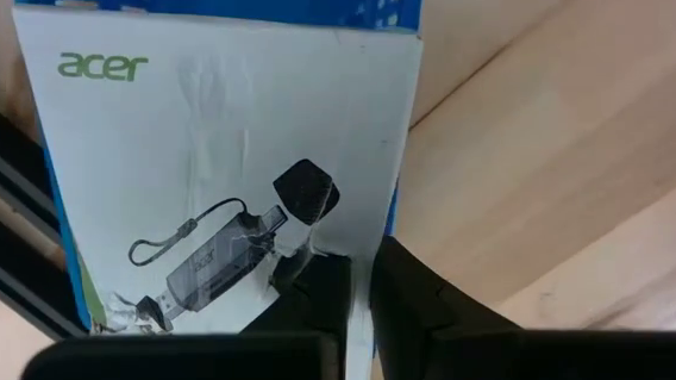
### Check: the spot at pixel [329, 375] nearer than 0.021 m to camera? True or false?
False.

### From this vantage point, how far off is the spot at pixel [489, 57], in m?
0.158 m.

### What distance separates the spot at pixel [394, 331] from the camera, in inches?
3.1 in.

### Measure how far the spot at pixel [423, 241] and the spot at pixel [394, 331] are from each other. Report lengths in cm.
11.3 cm.

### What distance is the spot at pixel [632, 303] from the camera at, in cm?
18.7 cm.

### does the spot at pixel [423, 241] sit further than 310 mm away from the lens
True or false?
False.

